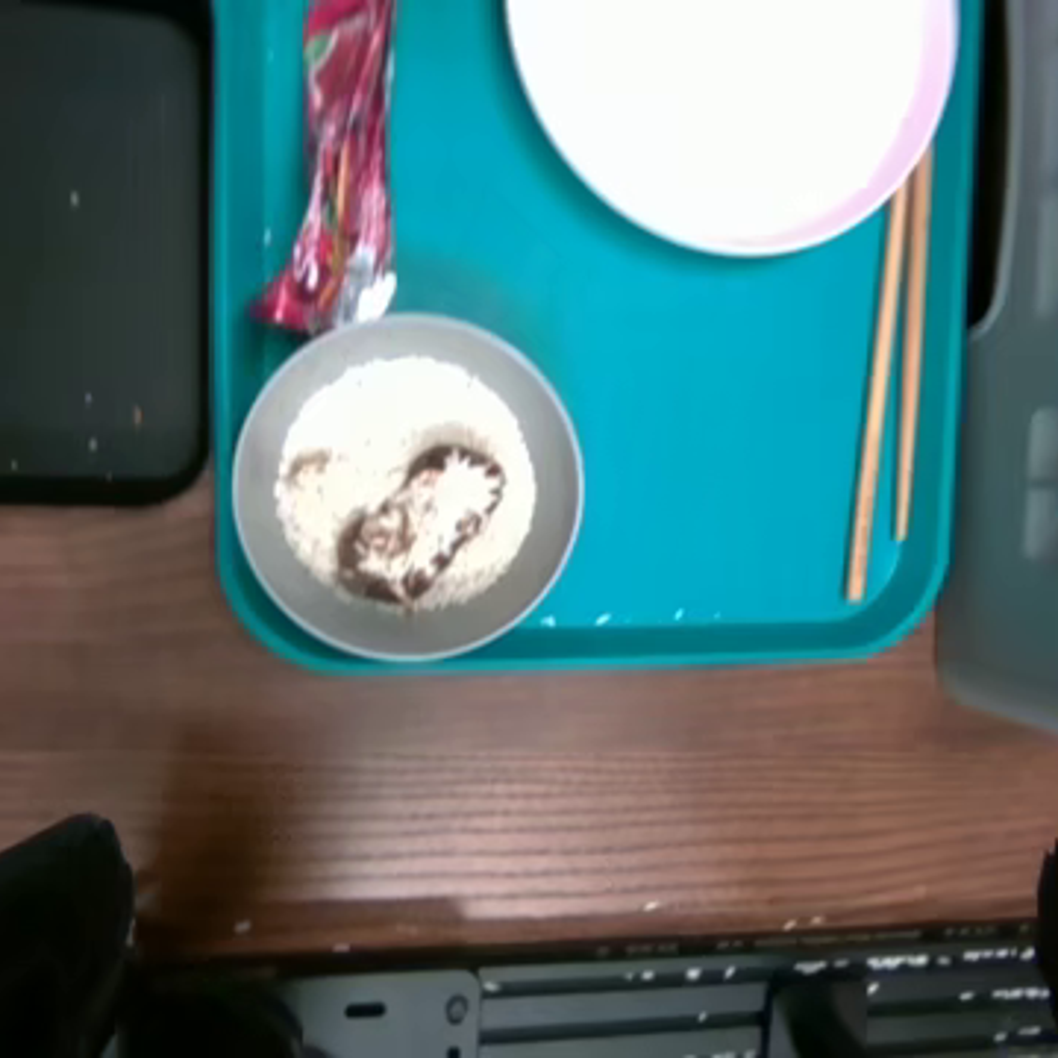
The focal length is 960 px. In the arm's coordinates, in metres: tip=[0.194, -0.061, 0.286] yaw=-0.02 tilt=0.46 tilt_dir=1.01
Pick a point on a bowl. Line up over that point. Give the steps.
Bowl: at (386, 633)
Spot straight below the gripper: (407, 574)
Offset right in the image ≈ -0.008 m
Offset up in the image ≈ -0.021 m
Image right, in the arm's axes = (cos(yaw), sin(yaw)) = (cos(-0.02), sin(-0.02)) = (1.000, -0.020)
Image up, in the arm's axes = (-sin(yaw), cos(yaw)) = (0.020, 1.000)
Move = offset right * image right + offset up * image up = -0.008 * (1.000, -0.020) + (-0.021) * (0.020, 1.000) = (-0.008, -0.021) m
Target = tip + move = (0.194, -0.061) + (-0.008, -0.021) = (0.186, -0.082) m
Distance to move = sqrt((-0.008)^2 + (-0.021)^2) = 0.022 m
Lined up before moving (within 0.02 m)? 0.022 >= 0.02, so no
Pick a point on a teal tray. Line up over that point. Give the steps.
Teal tray: at (697, 351)
Spot straight below the gripper: (407, 574)
Offset right in the image ≈ 0.120 m
Offset up in the image ≈ 0.088 m
Image right, in the arm's axes = (cos(yaw), sin(yaw)) = (cos(-0.02), sin(-0.02)) = (1.000, -0.020)
Image up, in the arm's axes = (-sin(yaw), cos(yaw)) = (0.020, 1.000)
Move = offset right * image right + offset up * image up = 0.120 * (1.000, -0.020) + 0.088 * (0.020, 1.000) = (0.122, 0.086) m
Target = tip + move = (0.194, -0.061) + (0.122, 0.086) = (0.316, 0.025) m
Distance to move = sqrt(0.122^2 + 0.086^2) = 0.149 m
Lined up before moving (within 0.02 m)? 0.149 >= 0.02, so no
